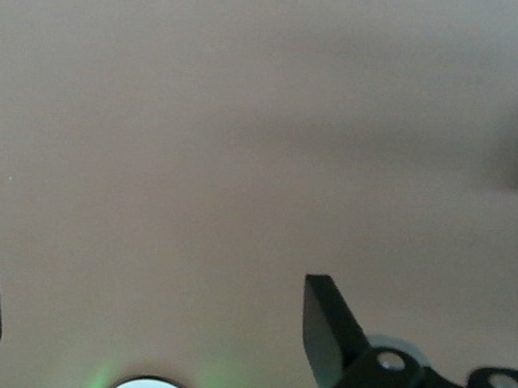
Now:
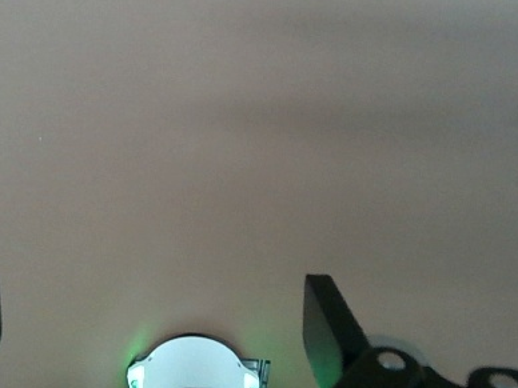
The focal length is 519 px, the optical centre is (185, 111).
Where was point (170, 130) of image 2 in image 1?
[135, 176]
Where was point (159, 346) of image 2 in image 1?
[117, 387]
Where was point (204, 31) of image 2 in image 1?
[171, 85]
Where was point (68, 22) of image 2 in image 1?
[41, 69]
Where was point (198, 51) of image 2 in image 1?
[164, 103]
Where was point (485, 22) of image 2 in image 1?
[439, 89]
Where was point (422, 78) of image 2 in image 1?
[378, 139]
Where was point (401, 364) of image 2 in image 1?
on the gripper
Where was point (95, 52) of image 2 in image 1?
[66, 99]
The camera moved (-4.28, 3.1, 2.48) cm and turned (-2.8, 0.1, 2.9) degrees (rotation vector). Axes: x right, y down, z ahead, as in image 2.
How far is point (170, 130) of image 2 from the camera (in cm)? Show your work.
Match in image 1: (135, 176)
Lens distortion: small
Corrected for the turn = (135, 176) rotated by (2.8, -0.1, -2.9) degrees = (137, 153)
Disparity in x = 137 - 170 = -33 px
Pixels from centre = 137 - 185 = -48 px
Depth = (focal length × move right - pixels from centre × move ahead) / disparity = (519 × (-4.28) - (-48) × 2.48) / (-33) = (-2221.32 - (-119.04)) / (-33) = -2102.28 / (-33) = 63.7 cm
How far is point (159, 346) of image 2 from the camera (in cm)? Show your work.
Match in image 1: (117, 387)
Lens distortion: small
Corrected for the turn = (117, 387) rotated by (2.8, -0.1, -2.9) degrees = (131, 358)
Disparity in x = 131 - 159 = -28 px
Pixels from centre = 131 - 185 = -54 px
Depth = (focal length × move right - pixels from centre × move ahead) / disparity = (519 × (-4.28) - (-54) × 2.48) / (-28) = (-2221.32 - (-133.92)) / (-28) = -2087.4 / (-28) = 74.5 cm
